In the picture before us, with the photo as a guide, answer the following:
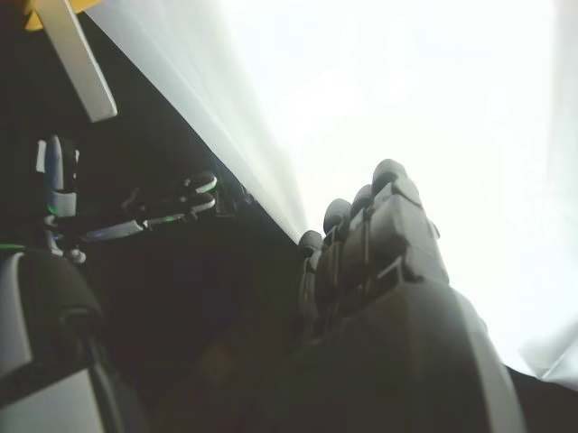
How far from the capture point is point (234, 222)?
598 mm
